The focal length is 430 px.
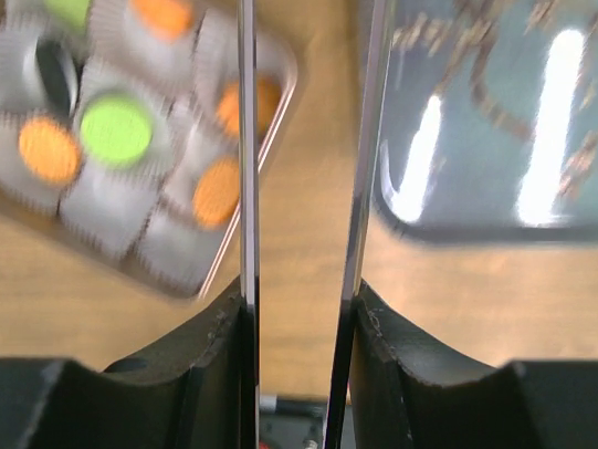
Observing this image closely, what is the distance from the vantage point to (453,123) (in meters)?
0.268

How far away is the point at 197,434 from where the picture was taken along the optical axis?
0.070 m

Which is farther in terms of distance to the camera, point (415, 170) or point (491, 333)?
point (491, 333)

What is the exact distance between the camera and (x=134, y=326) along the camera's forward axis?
0.391m

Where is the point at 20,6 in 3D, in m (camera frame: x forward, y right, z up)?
(0.264, -0.169, 0.132)

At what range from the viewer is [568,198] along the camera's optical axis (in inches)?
10.81

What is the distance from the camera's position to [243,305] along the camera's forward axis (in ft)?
0.383

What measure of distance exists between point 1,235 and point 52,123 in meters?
0.145

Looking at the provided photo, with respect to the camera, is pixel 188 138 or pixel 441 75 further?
pixel 188 138

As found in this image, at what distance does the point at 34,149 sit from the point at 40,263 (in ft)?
0.383

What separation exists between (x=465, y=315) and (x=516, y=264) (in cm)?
5.5

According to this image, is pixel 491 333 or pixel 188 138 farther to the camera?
pixel 491 333

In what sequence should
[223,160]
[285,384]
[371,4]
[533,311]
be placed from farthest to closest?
[285,384] > [533,311] > [223,160] > [371,4]

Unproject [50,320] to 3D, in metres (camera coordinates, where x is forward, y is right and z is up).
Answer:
(0.406, -0.235, -0.090)

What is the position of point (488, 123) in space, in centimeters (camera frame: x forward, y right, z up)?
(26.4, 11.6, 6.2)

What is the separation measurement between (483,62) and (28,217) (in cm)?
31.8

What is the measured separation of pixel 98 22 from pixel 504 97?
0.803ft

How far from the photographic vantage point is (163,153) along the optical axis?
293 millimetres

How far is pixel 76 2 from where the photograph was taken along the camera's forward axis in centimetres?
25.9

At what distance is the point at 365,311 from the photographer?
10.8cm

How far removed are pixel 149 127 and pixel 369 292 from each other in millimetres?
220

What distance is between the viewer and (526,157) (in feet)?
0.880

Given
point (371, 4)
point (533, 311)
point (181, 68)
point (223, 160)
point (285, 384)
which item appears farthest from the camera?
point (285, 384)
